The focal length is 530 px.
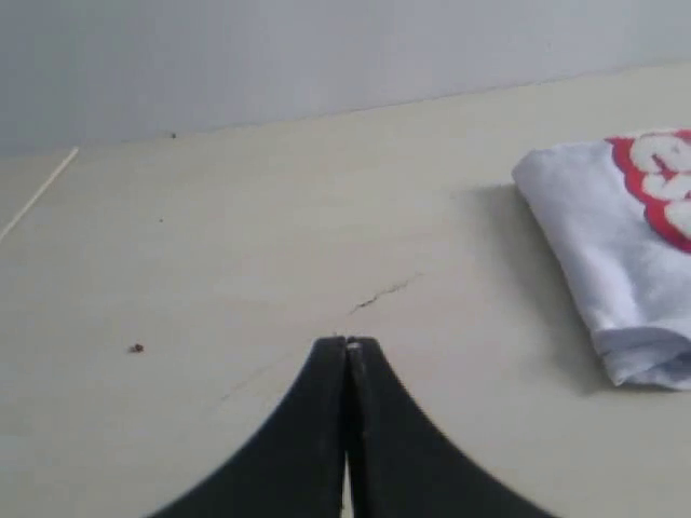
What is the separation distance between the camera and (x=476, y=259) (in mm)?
410

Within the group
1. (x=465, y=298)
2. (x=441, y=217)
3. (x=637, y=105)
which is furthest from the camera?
(x=637, y=105)

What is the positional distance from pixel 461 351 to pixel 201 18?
466mm

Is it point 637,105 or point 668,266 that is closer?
point 668,266

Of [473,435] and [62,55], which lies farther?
[62,55]

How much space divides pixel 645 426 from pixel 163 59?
584 mm

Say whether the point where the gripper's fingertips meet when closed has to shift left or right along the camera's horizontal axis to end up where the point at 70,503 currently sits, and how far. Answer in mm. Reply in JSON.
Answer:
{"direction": "left", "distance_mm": 149}

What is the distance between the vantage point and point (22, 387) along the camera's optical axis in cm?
36.2

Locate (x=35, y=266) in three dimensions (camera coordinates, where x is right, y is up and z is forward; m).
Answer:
(-0.277, -0.028, 0.482)

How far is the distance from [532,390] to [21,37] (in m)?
0.626

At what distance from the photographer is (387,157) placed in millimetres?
562

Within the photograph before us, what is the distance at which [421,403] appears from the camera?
31.2cm

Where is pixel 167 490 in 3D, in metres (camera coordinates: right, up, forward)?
(-0.094, -0.137, 0.289)

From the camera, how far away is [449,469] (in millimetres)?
69

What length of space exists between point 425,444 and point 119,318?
381 mm

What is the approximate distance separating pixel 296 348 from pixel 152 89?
16.75 inches

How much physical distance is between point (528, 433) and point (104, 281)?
34.7 cm

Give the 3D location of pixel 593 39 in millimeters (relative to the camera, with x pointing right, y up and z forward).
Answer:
(296, 232, 635)

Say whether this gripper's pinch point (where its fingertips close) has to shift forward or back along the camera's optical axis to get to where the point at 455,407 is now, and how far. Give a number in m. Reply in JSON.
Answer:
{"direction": "forward", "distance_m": 0.188}

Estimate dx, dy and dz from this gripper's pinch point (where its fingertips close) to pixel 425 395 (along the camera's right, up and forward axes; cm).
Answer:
(4.7, -6.3, 19.6)

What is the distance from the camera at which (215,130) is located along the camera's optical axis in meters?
0.680

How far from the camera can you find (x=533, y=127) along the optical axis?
57.1cm

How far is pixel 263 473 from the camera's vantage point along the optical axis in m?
0.068

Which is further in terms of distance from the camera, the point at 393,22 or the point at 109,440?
the point at 393,22

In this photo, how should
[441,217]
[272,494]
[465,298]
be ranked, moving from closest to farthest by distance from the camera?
1. [272,494]
2. [465,298]
3. [441,217]

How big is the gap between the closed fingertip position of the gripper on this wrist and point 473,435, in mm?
201

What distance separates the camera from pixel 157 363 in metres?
0.365
